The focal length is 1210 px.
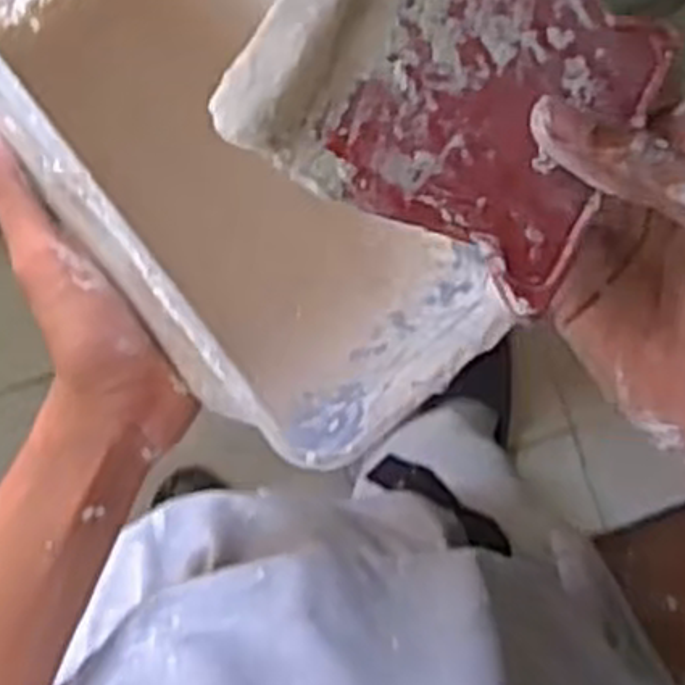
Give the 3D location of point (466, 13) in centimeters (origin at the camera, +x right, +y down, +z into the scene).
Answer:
(3.5, -9.2, 33.5)

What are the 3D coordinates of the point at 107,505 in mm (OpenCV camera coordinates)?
(-96, 66, 492)

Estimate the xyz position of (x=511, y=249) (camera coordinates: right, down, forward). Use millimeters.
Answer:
(45, -26, 330)

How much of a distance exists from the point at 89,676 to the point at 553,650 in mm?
195

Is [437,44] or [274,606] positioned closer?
[437,44]

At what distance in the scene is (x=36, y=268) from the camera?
1.544 ft

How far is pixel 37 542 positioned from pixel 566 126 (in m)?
0.27

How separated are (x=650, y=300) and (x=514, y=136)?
7.9 cm

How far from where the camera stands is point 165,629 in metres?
0.51

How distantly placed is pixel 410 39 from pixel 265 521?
0.35 metres

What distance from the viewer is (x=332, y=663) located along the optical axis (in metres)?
0.47

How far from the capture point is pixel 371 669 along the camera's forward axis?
46.4cm

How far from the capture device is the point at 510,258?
32.9 centimetres

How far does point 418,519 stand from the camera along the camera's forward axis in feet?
2.11

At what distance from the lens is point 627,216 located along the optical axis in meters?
0.39

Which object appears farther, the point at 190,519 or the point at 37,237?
the point at 190,519

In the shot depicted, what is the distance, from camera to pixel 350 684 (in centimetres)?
45.6

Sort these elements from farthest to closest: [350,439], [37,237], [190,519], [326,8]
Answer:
[190,519]
[37,237]
[350,439]
[326,8]

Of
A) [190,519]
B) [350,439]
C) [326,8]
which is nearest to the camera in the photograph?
[326,8]

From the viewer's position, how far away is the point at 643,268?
0.38 meters

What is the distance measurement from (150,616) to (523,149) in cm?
28.2

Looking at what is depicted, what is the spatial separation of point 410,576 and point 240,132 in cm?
28.2
